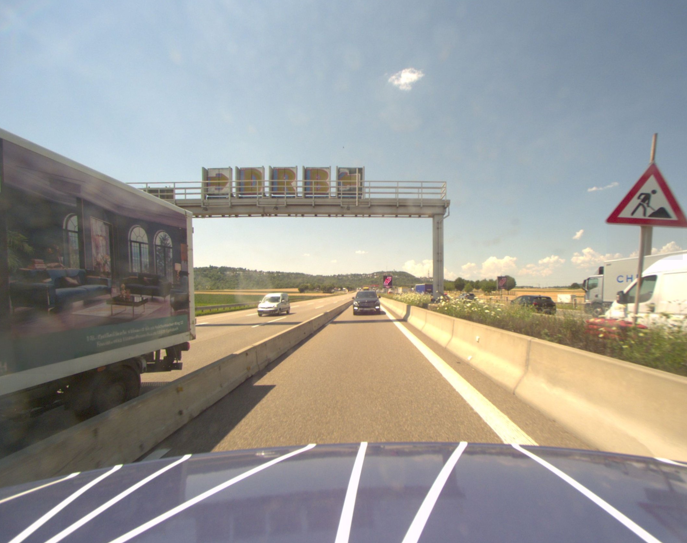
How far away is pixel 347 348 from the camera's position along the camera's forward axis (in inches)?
344

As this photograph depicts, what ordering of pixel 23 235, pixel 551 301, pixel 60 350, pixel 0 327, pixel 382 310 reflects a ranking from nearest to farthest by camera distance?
pixel 0 327
pixel 23 235
pixel 60 350
pixel 551 301
pixel 382 310

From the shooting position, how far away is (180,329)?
498cm

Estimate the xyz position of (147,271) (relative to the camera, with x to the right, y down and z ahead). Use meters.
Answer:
(-2.73, 0.02, 4.38)

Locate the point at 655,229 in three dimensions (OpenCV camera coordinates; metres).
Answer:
(4.94, -0.66, 4.34)

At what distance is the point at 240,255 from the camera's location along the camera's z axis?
7369mm

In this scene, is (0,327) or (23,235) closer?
(0,327)

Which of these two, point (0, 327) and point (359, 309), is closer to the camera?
point (0, 327)

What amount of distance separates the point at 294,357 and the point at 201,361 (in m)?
2.40

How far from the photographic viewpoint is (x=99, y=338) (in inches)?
139

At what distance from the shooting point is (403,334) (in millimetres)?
11329

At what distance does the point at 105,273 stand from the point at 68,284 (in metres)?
0.45

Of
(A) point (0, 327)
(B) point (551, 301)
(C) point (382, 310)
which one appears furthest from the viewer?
(C) point (382, 310)

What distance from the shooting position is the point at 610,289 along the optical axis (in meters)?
16.1

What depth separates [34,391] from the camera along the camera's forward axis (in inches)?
111

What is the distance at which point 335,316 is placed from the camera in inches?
784

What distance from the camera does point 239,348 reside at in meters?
9.45

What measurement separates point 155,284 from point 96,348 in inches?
48.3

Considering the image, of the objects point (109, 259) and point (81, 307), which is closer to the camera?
point (81, 307)

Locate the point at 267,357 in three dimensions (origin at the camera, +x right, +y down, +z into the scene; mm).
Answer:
(-1660, 1955, 6625)

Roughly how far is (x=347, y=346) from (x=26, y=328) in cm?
728

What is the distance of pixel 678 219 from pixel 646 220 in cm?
41

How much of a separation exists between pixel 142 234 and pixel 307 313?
820 inches
